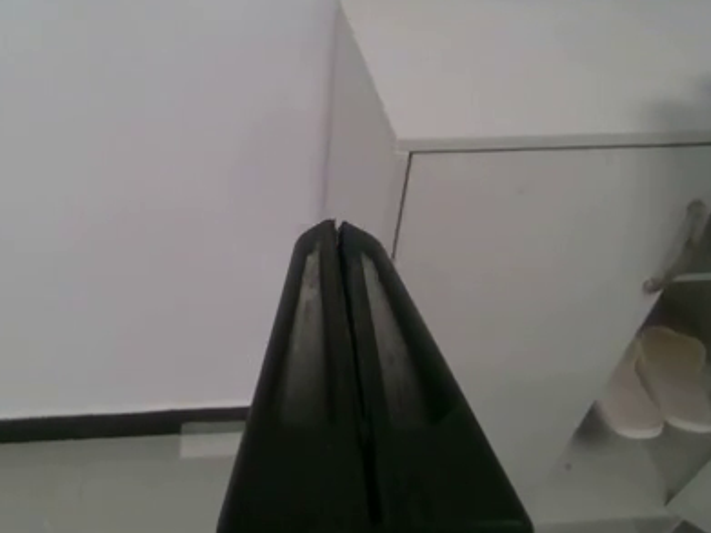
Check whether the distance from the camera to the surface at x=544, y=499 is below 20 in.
no
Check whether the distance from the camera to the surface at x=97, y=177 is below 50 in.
yes
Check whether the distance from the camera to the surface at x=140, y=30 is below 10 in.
no
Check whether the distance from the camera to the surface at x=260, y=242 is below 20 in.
no
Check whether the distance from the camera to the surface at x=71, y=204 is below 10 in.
no
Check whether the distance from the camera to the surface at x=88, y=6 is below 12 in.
no
